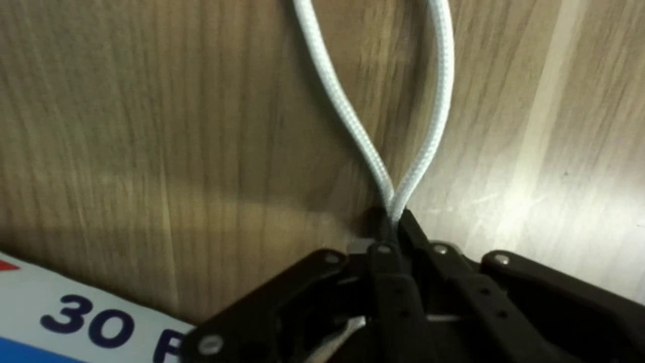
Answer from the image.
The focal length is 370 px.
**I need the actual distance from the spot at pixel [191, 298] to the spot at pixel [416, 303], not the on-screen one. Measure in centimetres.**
13.0 centimetres.

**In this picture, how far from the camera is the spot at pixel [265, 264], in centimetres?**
17.9 centimetres.

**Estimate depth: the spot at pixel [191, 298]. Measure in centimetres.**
18.4 centimetres.

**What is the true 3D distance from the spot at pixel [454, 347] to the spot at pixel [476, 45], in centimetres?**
11.4 centimetres.

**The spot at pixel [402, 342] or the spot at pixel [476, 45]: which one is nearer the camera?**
The spot at pixel [402, 342].

